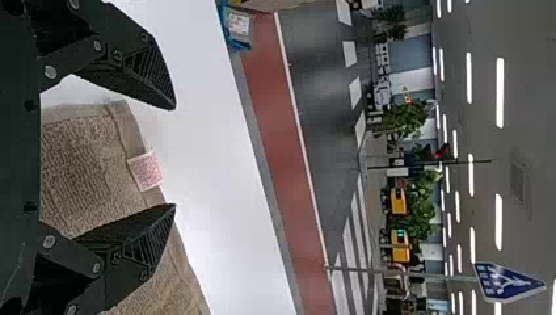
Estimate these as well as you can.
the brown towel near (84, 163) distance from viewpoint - 0.2 m
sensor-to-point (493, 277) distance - 2.7 m
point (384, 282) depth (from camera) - 7.6 m
